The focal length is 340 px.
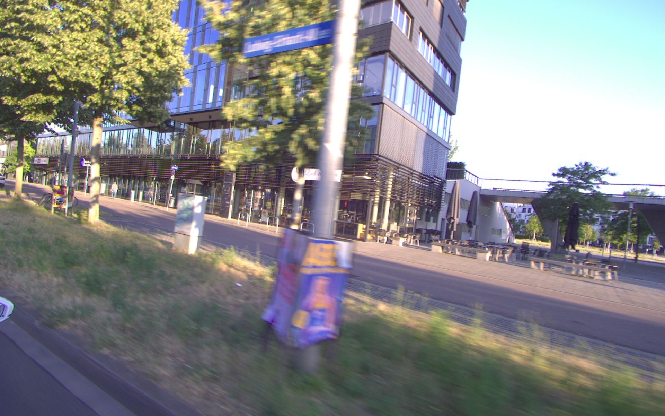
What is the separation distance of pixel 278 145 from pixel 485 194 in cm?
3862

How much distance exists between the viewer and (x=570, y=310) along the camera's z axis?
28.0 ft

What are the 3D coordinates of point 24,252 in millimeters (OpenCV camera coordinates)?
(-5217, 571, 5752)

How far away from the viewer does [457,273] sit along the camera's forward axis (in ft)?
41.5

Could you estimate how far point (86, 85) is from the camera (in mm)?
9961

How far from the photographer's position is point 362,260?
1303cm

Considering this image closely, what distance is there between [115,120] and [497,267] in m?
21.5

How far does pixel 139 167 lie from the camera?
37806 millimetres

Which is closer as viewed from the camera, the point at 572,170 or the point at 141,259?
the point at 141,259

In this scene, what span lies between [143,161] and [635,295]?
41.9 meters

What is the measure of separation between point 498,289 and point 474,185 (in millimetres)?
29516

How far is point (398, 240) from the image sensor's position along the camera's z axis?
20.1 metres

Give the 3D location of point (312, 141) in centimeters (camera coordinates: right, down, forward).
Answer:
(-30, -101, 475)

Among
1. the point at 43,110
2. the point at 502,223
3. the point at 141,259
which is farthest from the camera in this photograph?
the point at 502,223

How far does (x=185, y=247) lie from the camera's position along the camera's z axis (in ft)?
28.0

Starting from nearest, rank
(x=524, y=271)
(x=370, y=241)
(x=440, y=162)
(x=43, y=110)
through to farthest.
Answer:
(x=43, y=110)
(x=524, y=271)
(x=370, y=241)
(x=440, y=162)

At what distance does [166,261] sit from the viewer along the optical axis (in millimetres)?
6798

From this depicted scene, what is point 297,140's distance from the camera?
184 inches

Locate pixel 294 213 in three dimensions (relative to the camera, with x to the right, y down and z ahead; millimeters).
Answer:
(-688, -74, 5949)

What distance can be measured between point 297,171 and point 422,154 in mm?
21078

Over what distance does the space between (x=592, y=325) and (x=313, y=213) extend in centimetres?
750

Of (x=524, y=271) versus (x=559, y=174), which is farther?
(x=559, y=174)

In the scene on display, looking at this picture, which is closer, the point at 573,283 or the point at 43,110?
the point at 43,110
